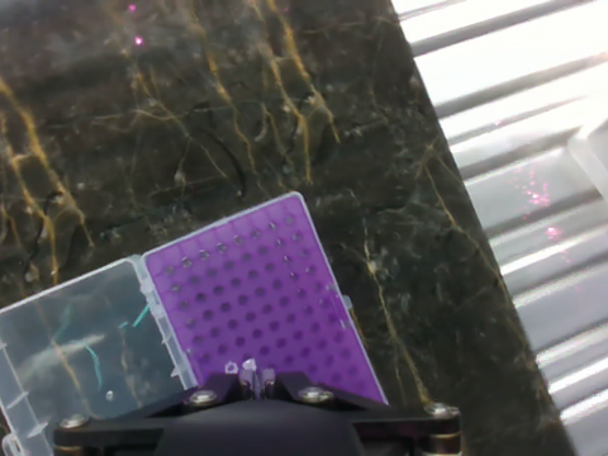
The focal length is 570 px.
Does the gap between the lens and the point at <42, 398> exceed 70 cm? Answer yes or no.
No.
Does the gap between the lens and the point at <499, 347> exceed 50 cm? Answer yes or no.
No.
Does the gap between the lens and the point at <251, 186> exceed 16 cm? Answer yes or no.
Yes.
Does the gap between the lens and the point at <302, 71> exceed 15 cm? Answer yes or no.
Yes.
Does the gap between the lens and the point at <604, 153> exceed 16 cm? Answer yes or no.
Yes.
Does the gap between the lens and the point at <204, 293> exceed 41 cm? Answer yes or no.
No.
